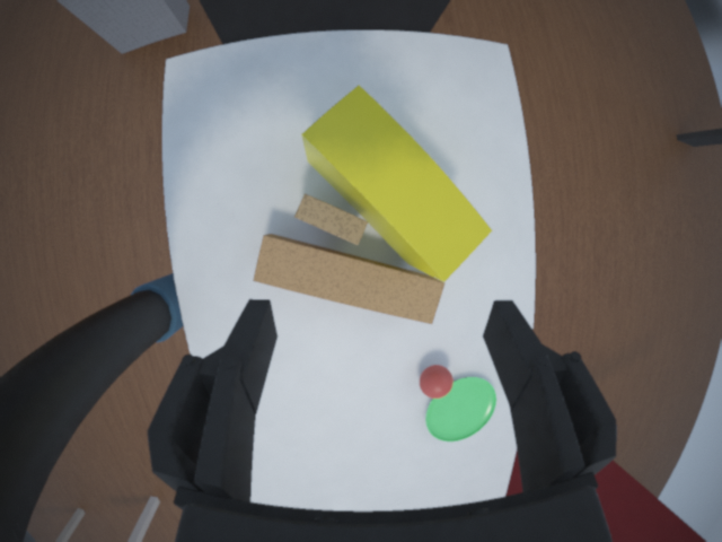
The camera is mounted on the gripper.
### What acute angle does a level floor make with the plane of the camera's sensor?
~11 deg.

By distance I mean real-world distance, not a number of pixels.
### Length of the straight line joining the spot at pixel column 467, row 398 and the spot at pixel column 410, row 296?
~9.6 inches.

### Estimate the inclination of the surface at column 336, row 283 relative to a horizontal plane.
~0 deg.

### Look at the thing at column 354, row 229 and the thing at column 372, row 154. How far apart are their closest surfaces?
~0.4 inches.

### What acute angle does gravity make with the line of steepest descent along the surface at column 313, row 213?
~90 deg.

